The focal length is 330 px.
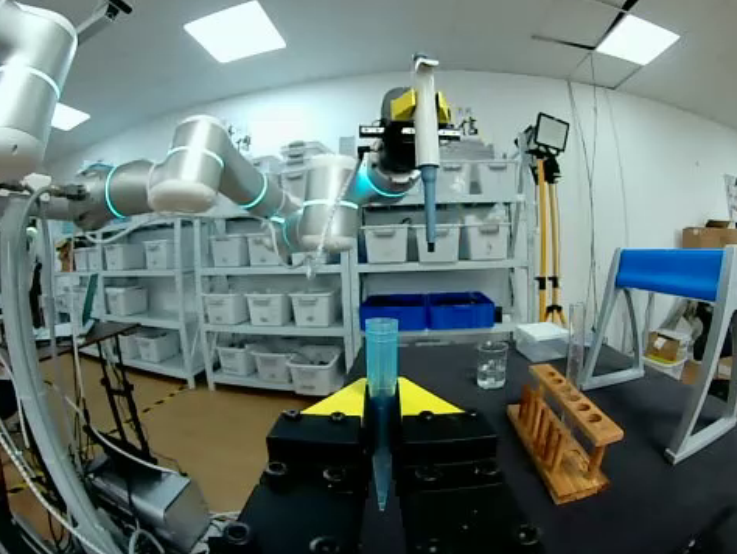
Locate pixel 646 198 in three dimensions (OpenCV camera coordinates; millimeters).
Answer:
(2672, -730, 2257)

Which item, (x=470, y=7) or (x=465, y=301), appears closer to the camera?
(x=470, y=7)

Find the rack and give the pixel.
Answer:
[565, 436]

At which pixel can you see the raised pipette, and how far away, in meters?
(420, 115), 0.310 meters

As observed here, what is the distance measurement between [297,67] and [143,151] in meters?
2.021

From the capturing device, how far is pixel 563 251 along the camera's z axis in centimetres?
239.6

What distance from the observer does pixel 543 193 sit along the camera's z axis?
1727 mm

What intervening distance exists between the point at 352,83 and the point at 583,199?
2278 millimetres

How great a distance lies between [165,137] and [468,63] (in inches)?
122.09

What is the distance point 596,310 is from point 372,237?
2078mm

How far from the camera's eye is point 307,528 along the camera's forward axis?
58mm

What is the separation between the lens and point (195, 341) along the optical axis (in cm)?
247.9

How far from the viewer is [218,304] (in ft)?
7.293

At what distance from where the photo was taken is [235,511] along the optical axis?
103.9 cm

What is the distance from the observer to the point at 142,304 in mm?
2675

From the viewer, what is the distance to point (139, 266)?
8.521 ft

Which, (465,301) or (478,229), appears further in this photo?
(465,301)

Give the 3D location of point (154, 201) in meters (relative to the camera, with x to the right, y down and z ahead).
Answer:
(-0.406, -0.136, 0.513)

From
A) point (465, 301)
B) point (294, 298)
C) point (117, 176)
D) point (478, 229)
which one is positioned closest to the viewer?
point (117, 176)
